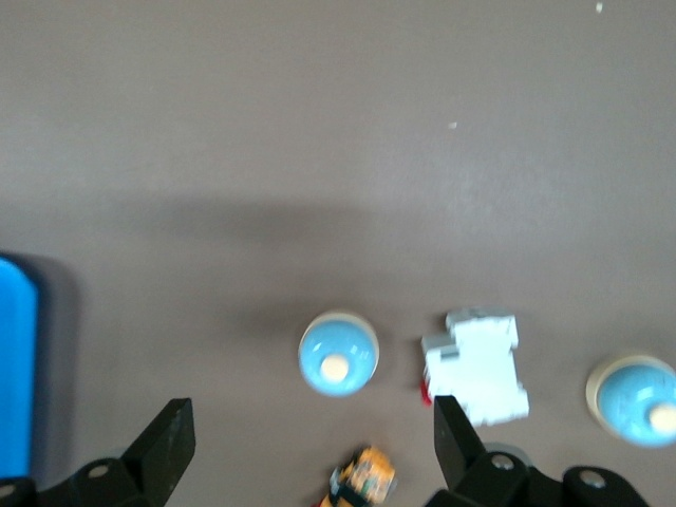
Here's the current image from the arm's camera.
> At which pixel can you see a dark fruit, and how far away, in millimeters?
not in frame
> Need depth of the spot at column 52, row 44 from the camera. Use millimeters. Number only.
330
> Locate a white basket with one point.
not found
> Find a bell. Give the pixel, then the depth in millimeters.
column 338, row 354, 299 mm
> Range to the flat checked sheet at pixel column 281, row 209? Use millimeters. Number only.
not visible
